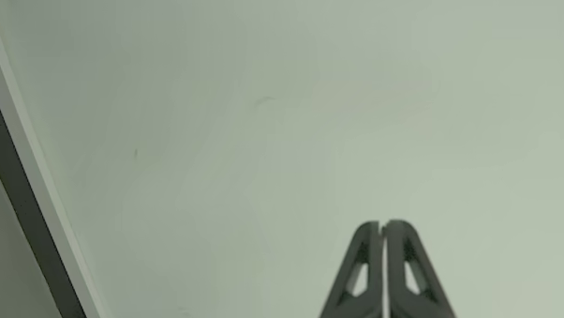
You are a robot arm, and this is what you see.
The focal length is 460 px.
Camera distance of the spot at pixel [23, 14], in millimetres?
599 millimetres
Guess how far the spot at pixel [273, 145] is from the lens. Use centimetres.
60.7 centimetres
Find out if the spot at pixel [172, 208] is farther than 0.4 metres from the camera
yes
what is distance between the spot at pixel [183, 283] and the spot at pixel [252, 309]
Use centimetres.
11.4 centimetres
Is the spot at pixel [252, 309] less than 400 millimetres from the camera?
no
